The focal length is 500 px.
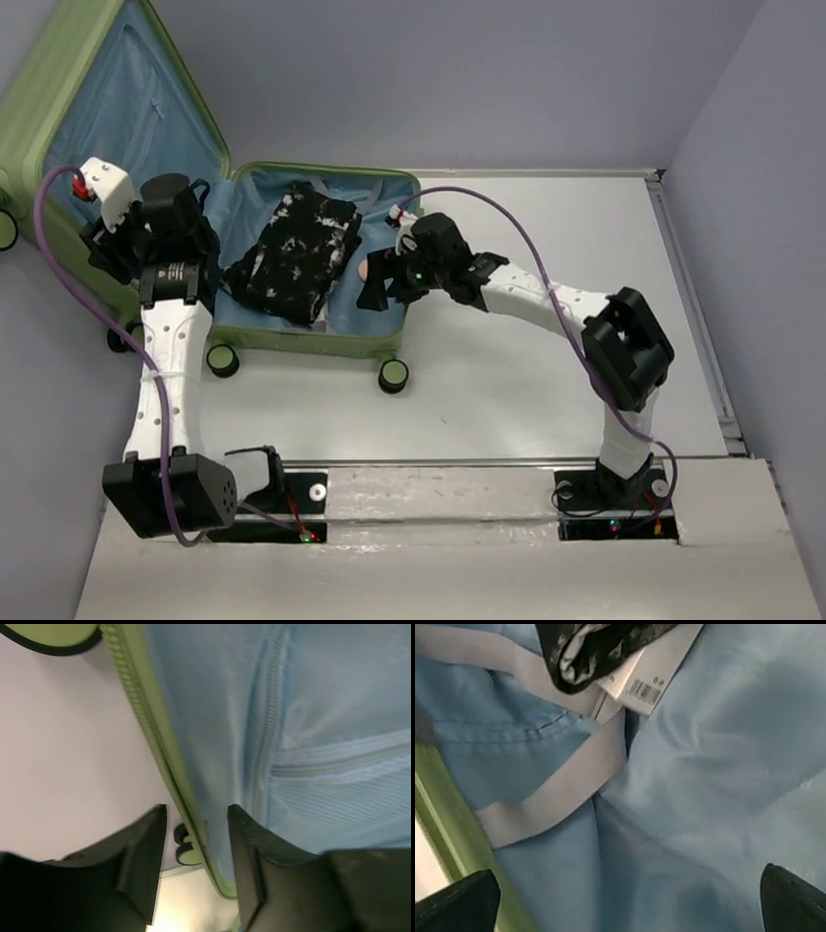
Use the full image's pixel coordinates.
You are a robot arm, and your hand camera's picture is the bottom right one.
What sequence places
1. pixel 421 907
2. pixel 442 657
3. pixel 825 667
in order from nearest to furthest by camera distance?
1. pixel 421 907
2. pixel 825 667
3. pixel 442 657

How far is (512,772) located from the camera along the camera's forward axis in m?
0.278

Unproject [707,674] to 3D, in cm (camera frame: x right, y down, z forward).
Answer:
(4.7, -5.5, 27.2)

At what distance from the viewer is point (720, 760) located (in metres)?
0.271

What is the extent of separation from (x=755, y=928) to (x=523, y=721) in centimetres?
18.6

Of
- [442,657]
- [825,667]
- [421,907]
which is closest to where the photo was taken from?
[421,907]

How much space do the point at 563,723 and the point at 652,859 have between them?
104 mm

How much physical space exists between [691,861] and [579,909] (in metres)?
0.076

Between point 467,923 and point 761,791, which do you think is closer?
point 467,923

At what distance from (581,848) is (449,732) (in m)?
0.095

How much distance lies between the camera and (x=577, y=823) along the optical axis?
0.910 ft

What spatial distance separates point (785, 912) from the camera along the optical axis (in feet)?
0.396

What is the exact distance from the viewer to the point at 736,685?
26.3 centimetres

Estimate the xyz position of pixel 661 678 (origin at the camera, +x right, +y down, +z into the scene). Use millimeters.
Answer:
(22, -54, 278)

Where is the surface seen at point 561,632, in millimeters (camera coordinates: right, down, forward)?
(-29, -71, 252)

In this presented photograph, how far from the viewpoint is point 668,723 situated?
0.283 m

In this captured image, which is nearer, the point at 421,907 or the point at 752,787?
the point at 421,907

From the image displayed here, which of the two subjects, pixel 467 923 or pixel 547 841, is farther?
pixel 547 841

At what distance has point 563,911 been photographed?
0.230m

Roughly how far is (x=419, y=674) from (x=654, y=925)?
7.72 inches

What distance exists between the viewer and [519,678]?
0.330 m

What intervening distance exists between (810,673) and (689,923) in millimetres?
138

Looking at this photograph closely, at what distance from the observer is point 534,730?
1.026 feet
